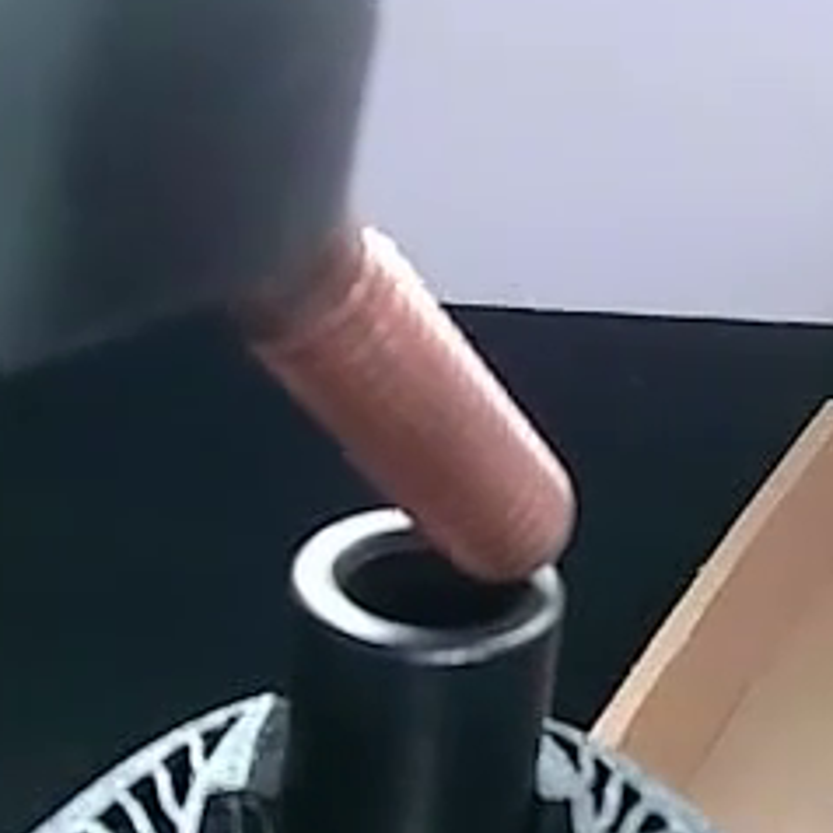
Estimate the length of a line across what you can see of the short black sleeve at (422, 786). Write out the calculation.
Real size ≈ 2.0 cm
Opposite edges: (283, 769), (537, 801)
Apparent size = √((537 - 283)² + (801 - 769)²) = 256 px
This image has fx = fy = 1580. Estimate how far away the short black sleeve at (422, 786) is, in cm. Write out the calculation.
Depth = focal length · real size / apparent size = 1580 · 2.0 / 256 = 12.3 cm
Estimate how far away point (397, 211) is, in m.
0.500
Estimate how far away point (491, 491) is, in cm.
11.1
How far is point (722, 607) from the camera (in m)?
0.337
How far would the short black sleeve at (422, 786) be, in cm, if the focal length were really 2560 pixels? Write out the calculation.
Depth = focal length · real size / apparent size = 2560 · 2.0 / 256 = 20.0 cm
